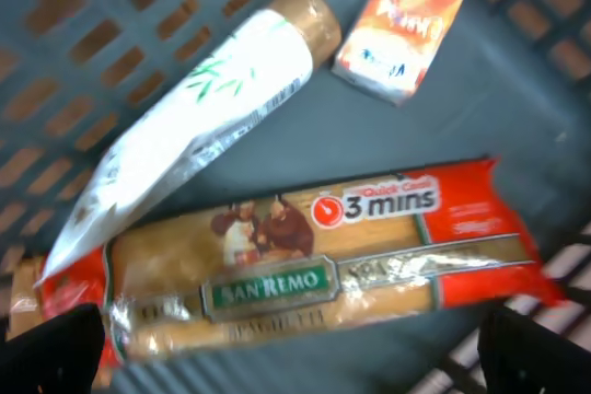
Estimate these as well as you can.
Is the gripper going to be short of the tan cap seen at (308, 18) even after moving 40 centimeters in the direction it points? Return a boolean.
False
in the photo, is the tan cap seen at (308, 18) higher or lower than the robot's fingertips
Higher
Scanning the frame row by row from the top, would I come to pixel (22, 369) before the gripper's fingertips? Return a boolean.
False
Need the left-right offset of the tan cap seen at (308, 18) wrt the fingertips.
Right 1.3 centimeters
